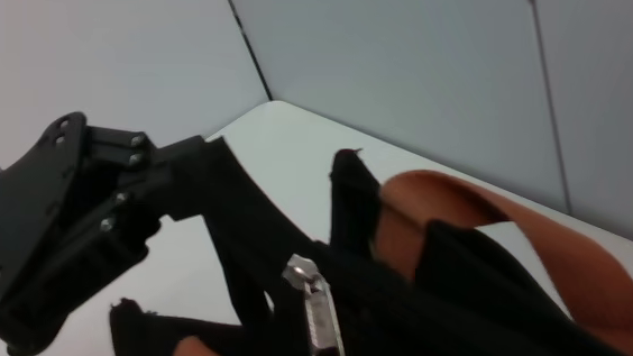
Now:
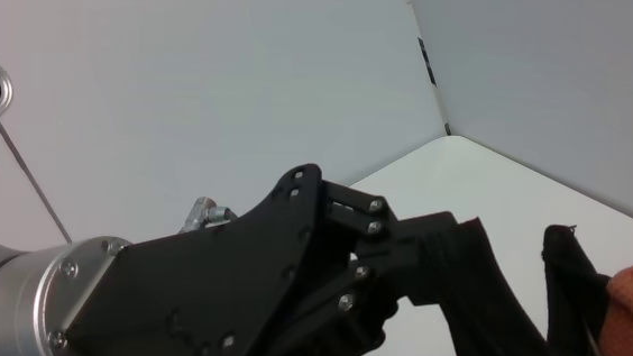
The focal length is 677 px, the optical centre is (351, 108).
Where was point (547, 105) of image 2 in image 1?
[347, 59]
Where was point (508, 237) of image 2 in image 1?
[321, 186]
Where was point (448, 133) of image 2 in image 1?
[270, 98]
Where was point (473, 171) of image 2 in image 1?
[291, 129]
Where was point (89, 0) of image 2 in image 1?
out of view
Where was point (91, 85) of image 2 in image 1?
out of view
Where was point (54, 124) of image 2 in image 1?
out of view
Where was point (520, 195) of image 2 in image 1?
[332, 147]
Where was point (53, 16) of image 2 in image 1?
out of view
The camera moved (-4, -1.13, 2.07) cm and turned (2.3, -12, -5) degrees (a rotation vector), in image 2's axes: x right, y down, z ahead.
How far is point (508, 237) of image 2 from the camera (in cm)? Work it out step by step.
Same point in image 1: (321, 186)
Lens distortion: small
With the camera's turn undone = (321, 186) rotated by (-2.3, 12, 5) degrees = (456, 218)
Parallax in x = 456 - 508 = -52 px
Pixels from centre = 456 - 351 = 105 px
Depth = (focal length * move right - pixels from centre * move ahead) / parallax = (677 * (-4) - 105 * 2.07) / (-52) = (-2708 - 217.35) / (-52) = -2925.35 / (-52) = 56.3 cm
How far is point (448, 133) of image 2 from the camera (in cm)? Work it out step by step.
Same point in image 1: (270, 98)
Lens distortion: small
With the camera's turn undone = (270, 98) rotated by (-2.3, 12, 5) degrees = (412, 124)
Parallax in x = 412 - 448 = -36 px
Pixels from centre = 412 - 351 = 61 px
Depth = (focal length * move right - pixels from centre * move ahead) / parallax = (677 * (-4) - 61 * 2.07) / (-36) = (-2708 - 126.27) / (-36) = -2834.27 / (-36) = 78.7 cm
